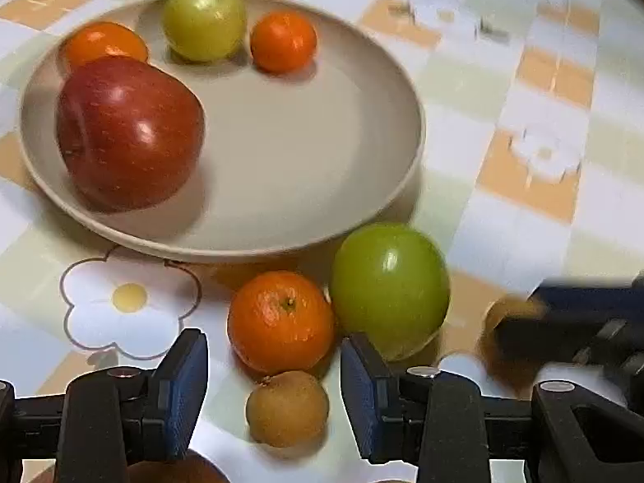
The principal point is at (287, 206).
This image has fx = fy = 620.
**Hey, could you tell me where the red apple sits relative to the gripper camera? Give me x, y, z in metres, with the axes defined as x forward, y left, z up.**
0.233, 0.054, 0.028

